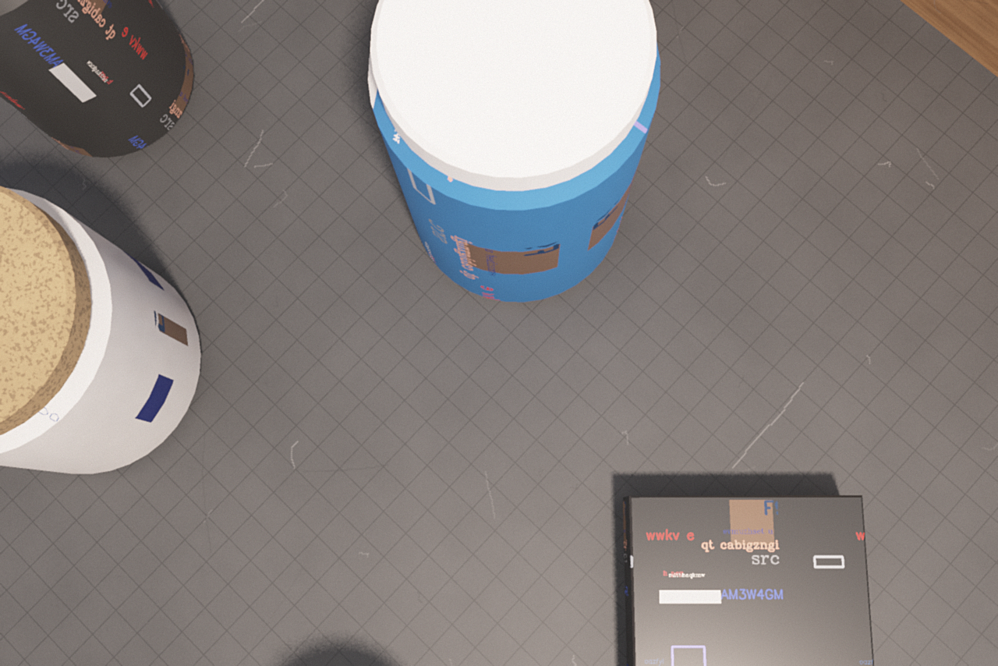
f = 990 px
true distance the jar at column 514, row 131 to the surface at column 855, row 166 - 208mm.
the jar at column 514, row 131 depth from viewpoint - 270mm.
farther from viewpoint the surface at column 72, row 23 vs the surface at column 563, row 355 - The surface at column 563, row 355.
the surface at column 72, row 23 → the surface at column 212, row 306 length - 125mm.
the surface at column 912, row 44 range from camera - 427mm.
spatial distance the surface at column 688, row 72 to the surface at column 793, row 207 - 74mm.
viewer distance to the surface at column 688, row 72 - 427mm.
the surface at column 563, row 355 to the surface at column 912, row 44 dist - 203mm.
